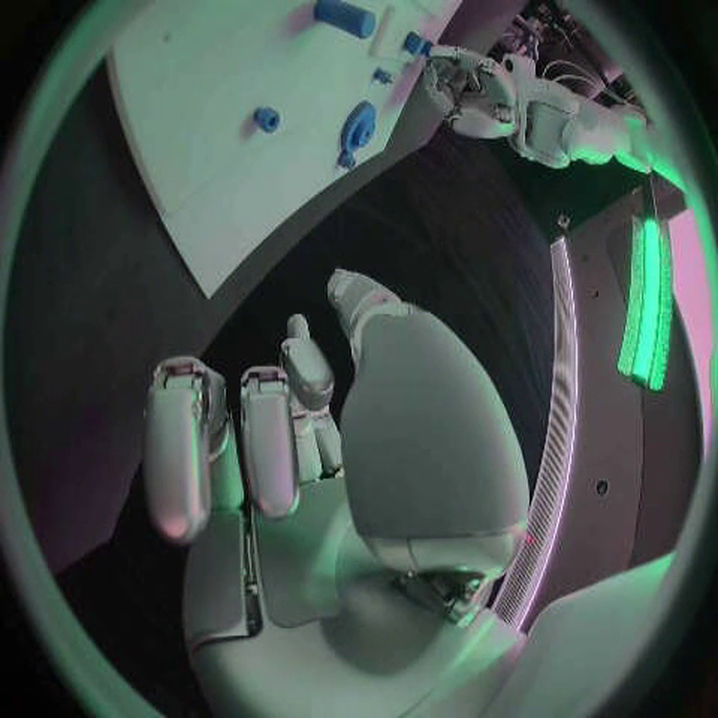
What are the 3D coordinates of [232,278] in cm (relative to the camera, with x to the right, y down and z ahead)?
(-15.2, -8.2, 22.0)

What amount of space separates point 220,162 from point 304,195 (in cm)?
15.3

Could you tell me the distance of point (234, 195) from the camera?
130 millimetres

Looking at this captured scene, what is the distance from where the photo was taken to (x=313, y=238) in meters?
0.350

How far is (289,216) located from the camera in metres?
0.233

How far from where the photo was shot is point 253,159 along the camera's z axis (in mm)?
120

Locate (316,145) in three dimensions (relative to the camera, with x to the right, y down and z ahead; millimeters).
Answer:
(-41, -189, 173)

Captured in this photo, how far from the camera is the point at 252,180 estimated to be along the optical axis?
13.6 centimetres

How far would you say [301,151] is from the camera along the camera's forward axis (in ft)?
0.531

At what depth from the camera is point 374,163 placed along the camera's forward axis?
359mm

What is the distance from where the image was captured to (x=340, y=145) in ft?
0.680

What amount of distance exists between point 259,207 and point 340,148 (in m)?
0.134

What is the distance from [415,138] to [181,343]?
0.661 meters

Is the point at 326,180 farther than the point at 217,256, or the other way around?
the point at 326,180

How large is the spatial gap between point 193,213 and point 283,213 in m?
0.131

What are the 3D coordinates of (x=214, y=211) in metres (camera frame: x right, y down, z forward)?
(-0.112, -0.096, 0.123)

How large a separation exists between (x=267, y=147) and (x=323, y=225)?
0.251 metres

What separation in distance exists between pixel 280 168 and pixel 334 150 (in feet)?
0.311

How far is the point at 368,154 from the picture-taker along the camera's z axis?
0.965ft
